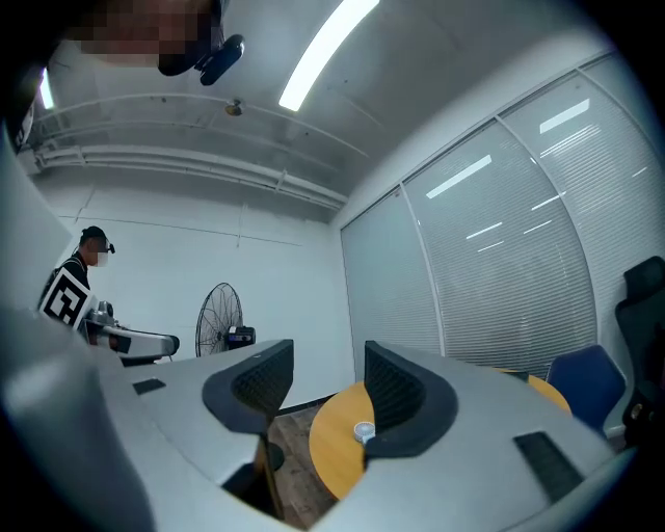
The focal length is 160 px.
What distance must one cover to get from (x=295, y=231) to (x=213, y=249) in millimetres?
1119

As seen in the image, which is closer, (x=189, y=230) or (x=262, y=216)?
(x=189, y=230)

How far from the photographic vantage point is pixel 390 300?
1482 mm

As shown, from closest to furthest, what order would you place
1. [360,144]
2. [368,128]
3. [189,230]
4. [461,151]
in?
1. [461,151]
2. [189,230]
3. [368,128]
4. [360,144]

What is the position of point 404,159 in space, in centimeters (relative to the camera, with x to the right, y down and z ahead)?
(79.5, -111.4, 143.2)

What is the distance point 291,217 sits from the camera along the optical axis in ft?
7.506

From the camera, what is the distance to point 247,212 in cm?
195.6

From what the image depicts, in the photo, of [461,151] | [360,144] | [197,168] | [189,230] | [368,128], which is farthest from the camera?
[360,144]

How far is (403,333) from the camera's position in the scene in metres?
1.297

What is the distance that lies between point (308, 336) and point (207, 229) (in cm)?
179.5

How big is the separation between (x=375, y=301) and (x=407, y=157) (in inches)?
63.07

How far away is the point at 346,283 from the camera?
82.55 inches

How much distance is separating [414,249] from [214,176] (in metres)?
2.312

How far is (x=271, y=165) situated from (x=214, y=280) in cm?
190.4

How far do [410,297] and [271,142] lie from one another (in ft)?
8.145

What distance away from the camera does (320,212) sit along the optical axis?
263.1 centimetres

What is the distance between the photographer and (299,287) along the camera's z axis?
1.968 meters

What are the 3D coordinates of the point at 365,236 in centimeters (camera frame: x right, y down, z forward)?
(41.7, -32.1, 188.4)

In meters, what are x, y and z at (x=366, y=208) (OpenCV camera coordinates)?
(0.439, -0.678, 1.882)

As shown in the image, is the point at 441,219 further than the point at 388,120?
No

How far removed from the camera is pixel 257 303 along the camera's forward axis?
64.46 inches

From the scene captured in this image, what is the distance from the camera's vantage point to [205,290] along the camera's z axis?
1401 mm

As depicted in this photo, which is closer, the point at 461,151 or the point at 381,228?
the point at 461,151
